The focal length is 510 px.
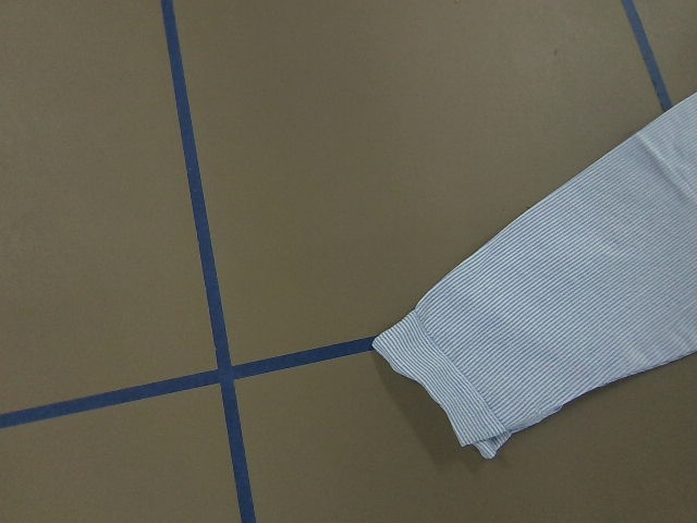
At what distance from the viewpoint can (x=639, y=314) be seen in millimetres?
398

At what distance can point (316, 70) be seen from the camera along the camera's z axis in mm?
428

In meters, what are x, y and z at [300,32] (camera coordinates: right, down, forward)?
(-0.042, -0.199, 0.434)

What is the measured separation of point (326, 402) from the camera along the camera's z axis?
0.372 metres

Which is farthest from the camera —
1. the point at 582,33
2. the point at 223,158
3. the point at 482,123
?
the point at 582,33

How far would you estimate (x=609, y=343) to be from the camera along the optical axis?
391 millimetres

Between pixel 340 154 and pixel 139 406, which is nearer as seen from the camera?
pixel 139 406

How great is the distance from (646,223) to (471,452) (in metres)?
0.238

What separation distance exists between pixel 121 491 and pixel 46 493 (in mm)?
50

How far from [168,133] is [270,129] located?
0.081 meters

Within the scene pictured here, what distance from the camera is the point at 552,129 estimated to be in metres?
0.436

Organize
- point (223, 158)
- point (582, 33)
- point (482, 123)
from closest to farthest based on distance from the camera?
point (223, 158) < point (482, 123) < point (582, 33)

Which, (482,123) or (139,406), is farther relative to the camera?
(482,123)

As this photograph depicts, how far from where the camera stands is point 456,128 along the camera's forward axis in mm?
429

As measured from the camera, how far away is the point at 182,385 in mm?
365

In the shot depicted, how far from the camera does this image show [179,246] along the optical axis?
0.386 m

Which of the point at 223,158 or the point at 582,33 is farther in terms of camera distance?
the point at 582,33

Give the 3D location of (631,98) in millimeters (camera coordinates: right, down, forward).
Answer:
(252, -148, 451)

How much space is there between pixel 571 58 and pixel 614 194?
5.18 inches

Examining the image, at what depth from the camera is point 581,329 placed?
390mm

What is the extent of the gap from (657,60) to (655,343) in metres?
0.261

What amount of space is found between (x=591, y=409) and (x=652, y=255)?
0.136 metres

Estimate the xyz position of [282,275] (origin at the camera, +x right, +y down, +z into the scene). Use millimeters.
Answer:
(-51, 8, 389)
